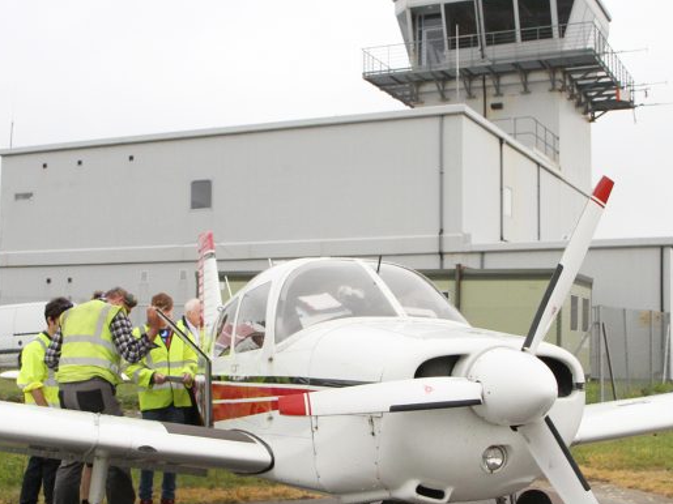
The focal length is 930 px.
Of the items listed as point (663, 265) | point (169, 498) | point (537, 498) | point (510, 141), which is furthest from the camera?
point (510, 141)

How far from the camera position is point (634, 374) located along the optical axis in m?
20.8

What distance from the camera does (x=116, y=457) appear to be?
5.78 meters

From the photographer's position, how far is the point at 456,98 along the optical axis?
3211 centimetres

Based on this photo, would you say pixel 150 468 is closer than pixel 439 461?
No

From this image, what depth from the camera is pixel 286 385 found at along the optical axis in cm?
556

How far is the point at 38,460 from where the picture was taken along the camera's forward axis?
7661mm

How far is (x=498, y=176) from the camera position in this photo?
1007 inches

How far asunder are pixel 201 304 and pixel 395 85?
2460 cm

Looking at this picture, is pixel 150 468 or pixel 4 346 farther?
pixel 4 346

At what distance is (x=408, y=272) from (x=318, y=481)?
1.77m

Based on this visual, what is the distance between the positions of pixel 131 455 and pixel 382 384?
71.6 inches

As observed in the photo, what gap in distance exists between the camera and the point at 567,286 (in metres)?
4.89

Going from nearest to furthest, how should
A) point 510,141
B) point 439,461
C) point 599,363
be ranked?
1. point 439,461
2. point 599,363
3. point 510,141

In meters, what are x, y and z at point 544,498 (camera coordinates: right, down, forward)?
(1.51, 1.79, 6.68)

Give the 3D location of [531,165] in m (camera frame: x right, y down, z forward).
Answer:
(6.02, -2.68, 28.71)

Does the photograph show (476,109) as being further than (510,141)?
Yes

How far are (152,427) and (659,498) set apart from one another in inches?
205

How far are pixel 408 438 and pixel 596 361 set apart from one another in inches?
605

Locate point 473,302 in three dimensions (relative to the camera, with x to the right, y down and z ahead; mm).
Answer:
(2762, 1015, 18607)

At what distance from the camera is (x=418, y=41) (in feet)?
108

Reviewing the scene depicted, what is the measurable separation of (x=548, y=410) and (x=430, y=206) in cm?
1893

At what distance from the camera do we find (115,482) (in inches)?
263
